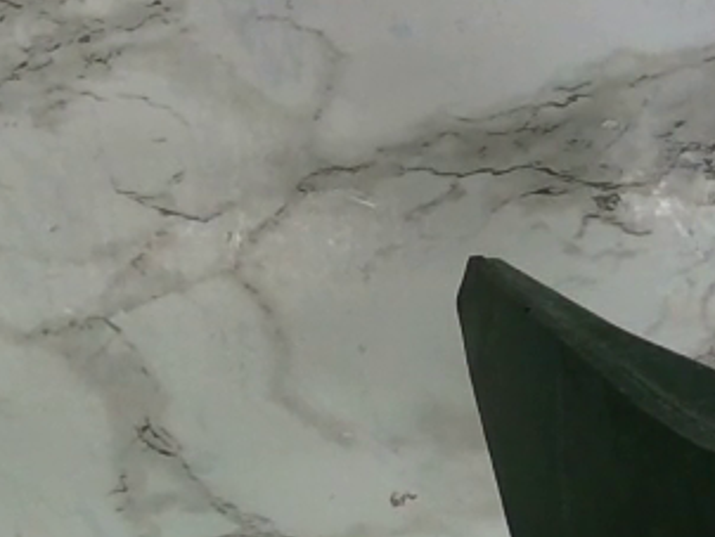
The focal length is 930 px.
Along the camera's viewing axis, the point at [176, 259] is 0.245 m out.
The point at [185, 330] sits 0.252 m from the camera.
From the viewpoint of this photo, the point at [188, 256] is 0.244 m away.
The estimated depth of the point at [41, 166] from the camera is 0.241 m.
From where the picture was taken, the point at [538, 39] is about 0.212 m away.
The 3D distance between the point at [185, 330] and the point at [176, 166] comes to 0.046 m.
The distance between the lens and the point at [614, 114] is 0.216 m.
